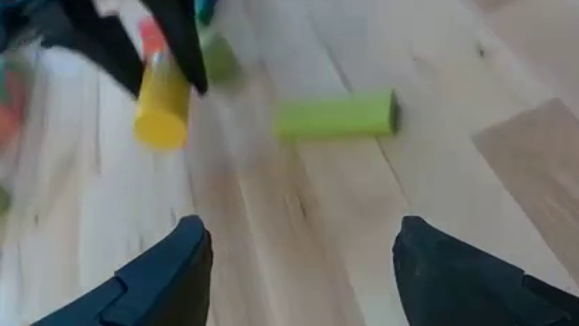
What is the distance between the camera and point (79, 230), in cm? The camera is 32.8 cm from point (79, 230).
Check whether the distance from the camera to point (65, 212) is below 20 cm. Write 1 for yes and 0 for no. 0
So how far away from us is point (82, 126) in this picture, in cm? The camera is 39.7 cm from point (82, 126).
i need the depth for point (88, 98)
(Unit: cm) Point (88, 98) sits about 41.8 cm away.
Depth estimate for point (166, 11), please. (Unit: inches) Close to 9.7 in.
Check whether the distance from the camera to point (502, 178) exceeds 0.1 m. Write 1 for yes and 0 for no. 1
